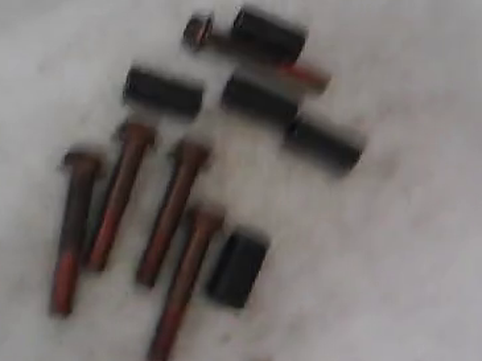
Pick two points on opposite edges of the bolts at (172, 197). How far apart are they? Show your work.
Real size ≈ 6.3 cm
Opposite edges: (137, 281), (196, 142)
Size in pixels = √((196 − 137)² + (281 − 142)²) = 151 px
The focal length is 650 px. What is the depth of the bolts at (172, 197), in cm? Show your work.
Depth = focal length × real size / size in pixels = 650 × 6.3 / 151 = 27.1 cm
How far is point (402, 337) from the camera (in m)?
0.29
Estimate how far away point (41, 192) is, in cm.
25.8
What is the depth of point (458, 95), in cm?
31.5
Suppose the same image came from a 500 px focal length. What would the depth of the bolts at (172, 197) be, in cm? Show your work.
Depth = focal length × real size / size in pixels = 500 × 6.3 / 151 = 20.9 cm
